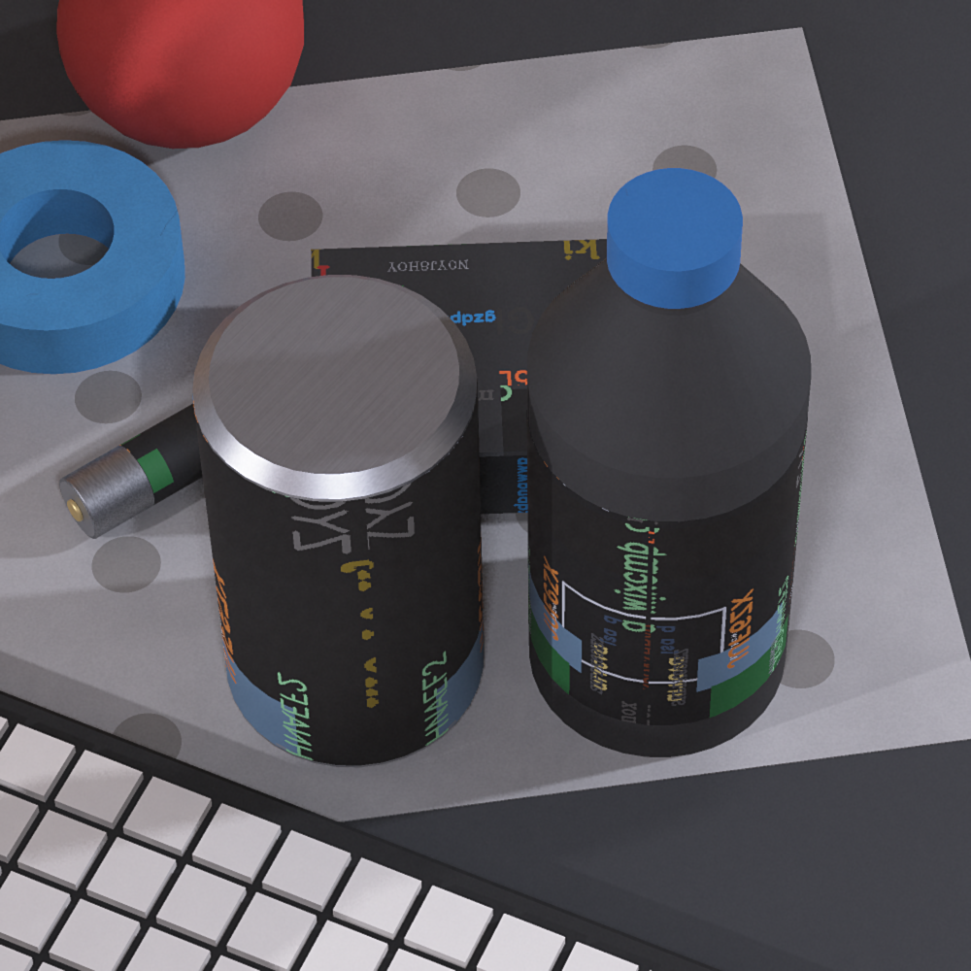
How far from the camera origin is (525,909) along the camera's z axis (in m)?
0.915

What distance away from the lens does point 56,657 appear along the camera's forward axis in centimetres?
97.7

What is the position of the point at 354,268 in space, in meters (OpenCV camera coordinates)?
(-0.035, -0.058, 1.018)

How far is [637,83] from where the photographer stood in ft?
3.585

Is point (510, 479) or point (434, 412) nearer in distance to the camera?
point (434, 412)

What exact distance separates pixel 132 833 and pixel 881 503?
0.220 meters

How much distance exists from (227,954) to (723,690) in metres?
0.139

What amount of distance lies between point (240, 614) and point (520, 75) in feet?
0.796

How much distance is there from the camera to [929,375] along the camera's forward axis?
102.8 cm

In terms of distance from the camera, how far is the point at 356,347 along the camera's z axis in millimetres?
880

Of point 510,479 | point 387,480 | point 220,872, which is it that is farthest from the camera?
point 510,479

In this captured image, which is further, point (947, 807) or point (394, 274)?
point (394, 274)

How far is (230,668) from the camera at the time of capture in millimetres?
951

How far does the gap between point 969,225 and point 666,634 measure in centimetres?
20.5

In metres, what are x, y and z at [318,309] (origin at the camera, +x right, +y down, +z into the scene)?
(-0.039, -0.041, 0.887)

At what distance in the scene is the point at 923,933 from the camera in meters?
0.926

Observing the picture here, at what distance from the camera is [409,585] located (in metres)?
0.894
